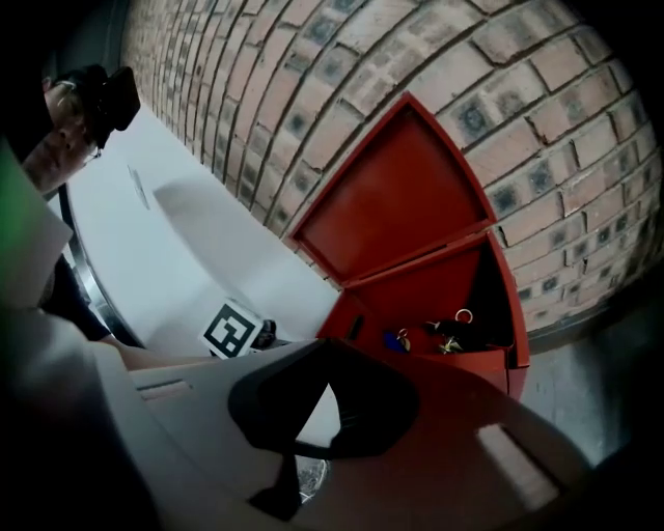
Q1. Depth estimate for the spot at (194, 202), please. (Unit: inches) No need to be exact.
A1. 14

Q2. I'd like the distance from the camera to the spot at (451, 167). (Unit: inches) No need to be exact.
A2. 6

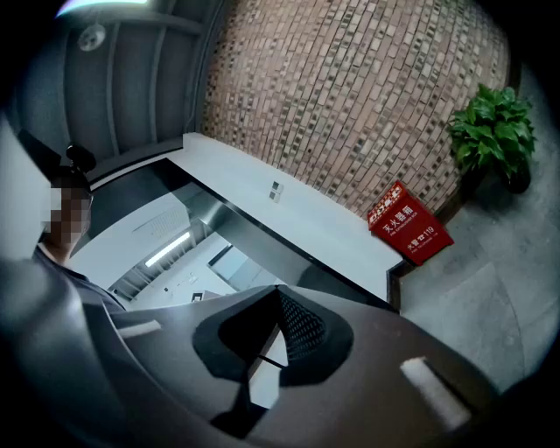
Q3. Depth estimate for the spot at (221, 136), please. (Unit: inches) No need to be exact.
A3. 51

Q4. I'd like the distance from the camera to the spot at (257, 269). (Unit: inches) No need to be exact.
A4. 139

